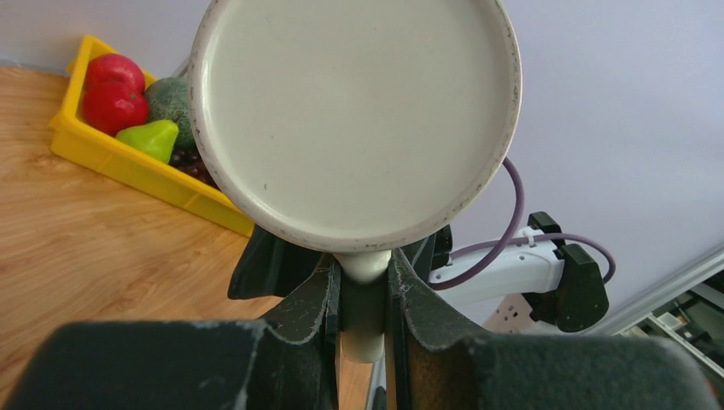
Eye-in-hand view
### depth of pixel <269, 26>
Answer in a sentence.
Looking through the camera, pixel <269, 26> is about 0.107m away.

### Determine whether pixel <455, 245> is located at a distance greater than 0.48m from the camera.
yes

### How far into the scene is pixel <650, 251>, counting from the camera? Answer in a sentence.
In this image, the depth of pixel <650, 251> is roughly 0.783m.

